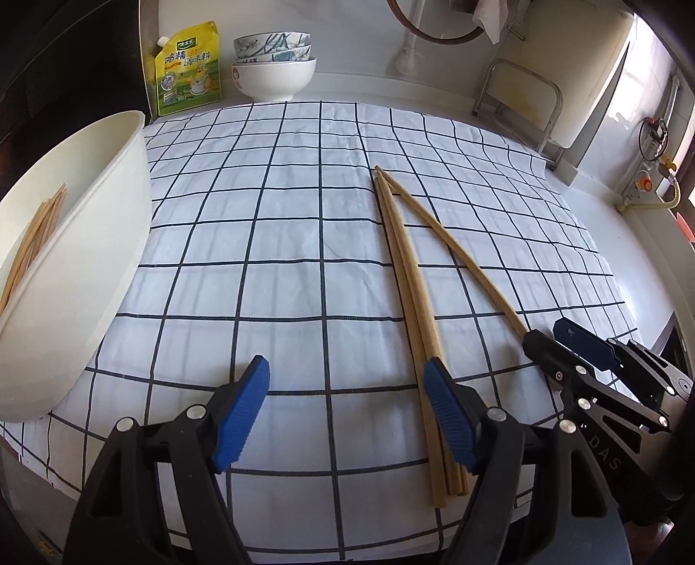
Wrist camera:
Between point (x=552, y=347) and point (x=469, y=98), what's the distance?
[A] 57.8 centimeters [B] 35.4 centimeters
A
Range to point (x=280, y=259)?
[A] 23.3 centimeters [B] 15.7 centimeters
B
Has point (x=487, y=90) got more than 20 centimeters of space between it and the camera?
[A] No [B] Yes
B
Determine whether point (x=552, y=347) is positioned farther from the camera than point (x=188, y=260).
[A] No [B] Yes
A
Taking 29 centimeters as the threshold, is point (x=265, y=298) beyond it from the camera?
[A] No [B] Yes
A
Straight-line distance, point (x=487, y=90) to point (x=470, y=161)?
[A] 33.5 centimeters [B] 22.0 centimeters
A
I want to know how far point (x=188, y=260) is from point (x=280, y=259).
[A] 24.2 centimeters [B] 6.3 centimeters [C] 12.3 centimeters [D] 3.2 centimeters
B
